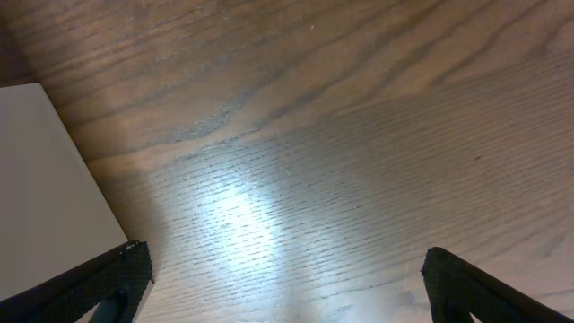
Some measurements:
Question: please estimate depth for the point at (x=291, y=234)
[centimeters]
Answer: 24.3

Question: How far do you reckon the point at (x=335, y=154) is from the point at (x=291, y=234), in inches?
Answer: 3.1

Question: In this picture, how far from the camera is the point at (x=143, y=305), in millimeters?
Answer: 268

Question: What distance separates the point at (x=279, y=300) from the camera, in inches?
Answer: 10.5

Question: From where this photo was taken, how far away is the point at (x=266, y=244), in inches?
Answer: 9.7

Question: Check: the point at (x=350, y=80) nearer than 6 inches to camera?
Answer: no

